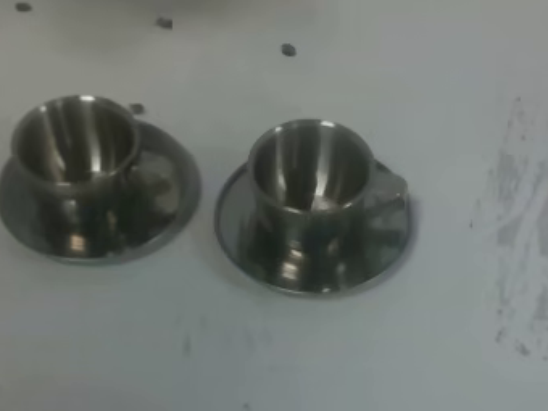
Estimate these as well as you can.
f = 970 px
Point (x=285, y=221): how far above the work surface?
0.034 metres.

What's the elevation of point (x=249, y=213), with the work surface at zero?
0.016 metres.

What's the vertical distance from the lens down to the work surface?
0.351 metres.

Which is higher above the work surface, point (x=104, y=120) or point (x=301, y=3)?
Point (x=104, y=120).

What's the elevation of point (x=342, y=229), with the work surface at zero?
0.025 metres.

